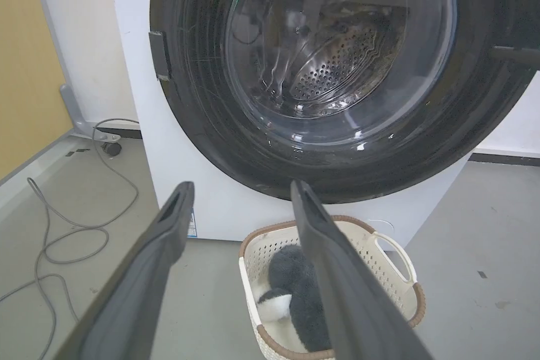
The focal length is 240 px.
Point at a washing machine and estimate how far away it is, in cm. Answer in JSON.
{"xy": [344, 94], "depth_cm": 44.9}
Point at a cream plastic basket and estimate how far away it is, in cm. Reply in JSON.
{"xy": [271, 238], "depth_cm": 51.5}
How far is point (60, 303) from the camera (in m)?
0.512
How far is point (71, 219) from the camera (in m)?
0.699
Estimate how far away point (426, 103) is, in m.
0.375
